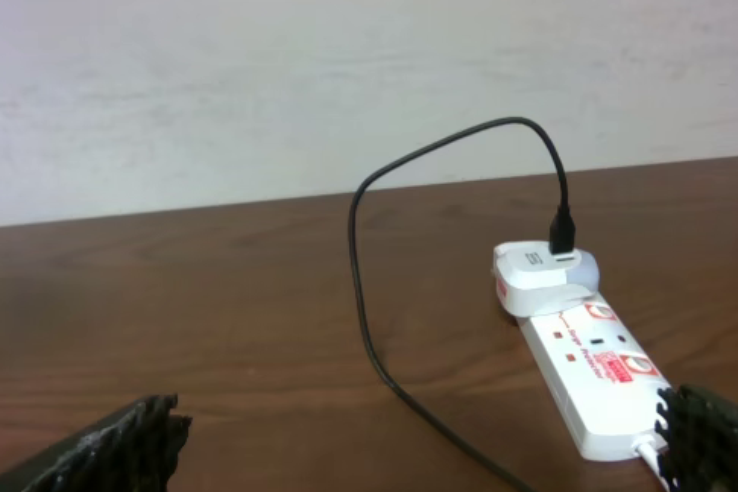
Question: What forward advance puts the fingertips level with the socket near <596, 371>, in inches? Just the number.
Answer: 6.6

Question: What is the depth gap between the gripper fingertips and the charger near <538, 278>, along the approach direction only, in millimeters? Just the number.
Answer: 230

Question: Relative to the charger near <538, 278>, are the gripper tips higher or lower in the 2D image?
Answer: lower

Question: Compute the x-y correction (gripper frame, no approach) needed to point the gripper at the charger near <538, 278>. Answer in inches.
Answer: 3.4 right, 3.2 down

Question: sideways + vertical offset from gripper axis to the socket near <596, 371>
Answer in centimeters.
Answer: 11.1 right, 11.3 down

